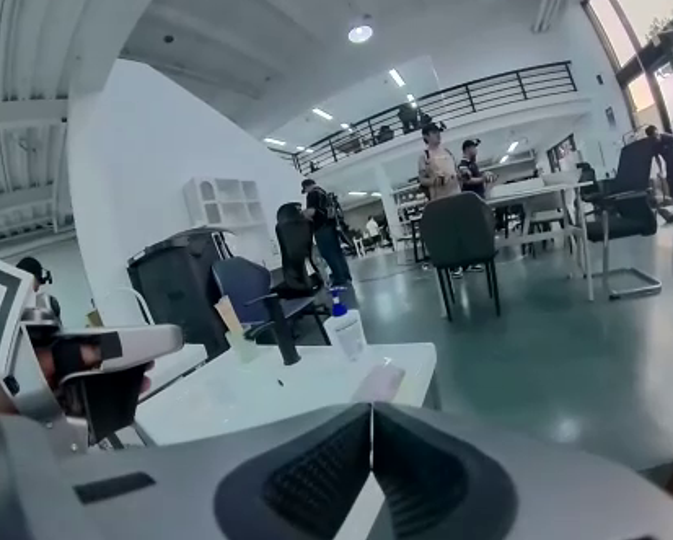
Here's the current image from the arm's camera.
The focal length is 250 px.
(1) Guess how far the spot at x=523, y=317 is from the lens.
Options: 0.6 m | 2.3 m | 0.3 m | 1.2 m
Solution: 1.2 m
(2) Give me the range from the camera to the pump bottle at x=343, y=328.
Options: 0.9 m | 0.1 m | 0.4 m | 0.2 m
Solution: 0.4 m
(3) Give an estimate of the distance between the spot at x=435, y=152 and the spot at x=165, y=211.
Options: 4.2 m | 2.7 m | 10.0 m | 6.5 m
Solution: 2.7 m
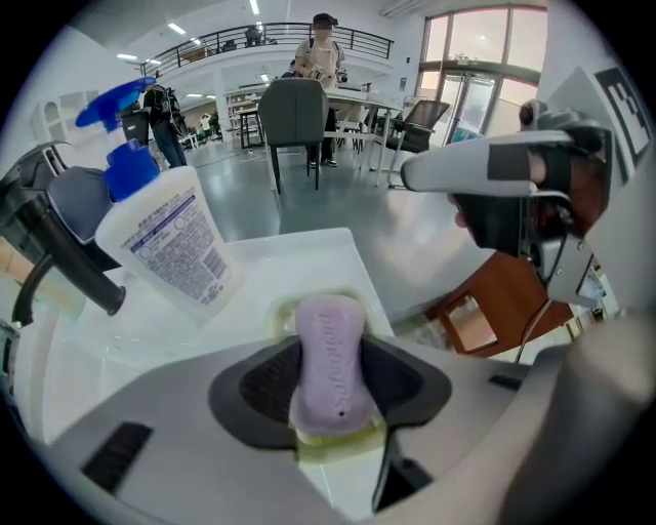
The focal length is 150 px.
(4) Guess how far the spot at x=343, y=187 is from the lens.
Options: 1.3 m | 0.7 m | 4.9 m | 2.5 m
Solution: 1.3 m
(5) Give me the range from the camera to the spot at x=308, y=154.
Options: 0.6 m | 1.2 m
Solution: 1.2 m
(6) Give an estimate of the distance between the spot at x=224, y=154 and the spot at x=207, y=178.
Options: 1.3 m | 0.9 m
Solution: 1.3 m
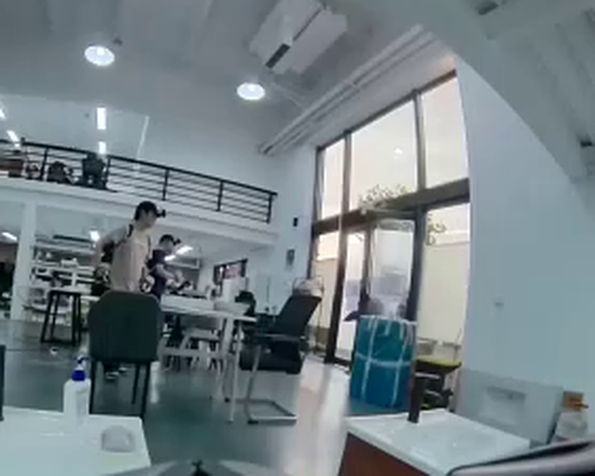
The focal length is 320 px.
(7) Guess how far the soap bar at x=121, y=438 is from the lens.
Options: 0.3 m | 0.5 m
Solution: 0.5 m
(8) Give me the range from the camera to the spot at x=62, y=98.
Options: 18.5 m | 2.5 m | 9.5 m | 4.9 m
Solution: 4.9 m
(9) Give an estimate of the distance between the spot at x=403, y=231 and the soap bar at x=121, y=438.
Options: 1.9 m | 4.8 m | 3.0 m | 1.2 m
Solution: 4.8 m
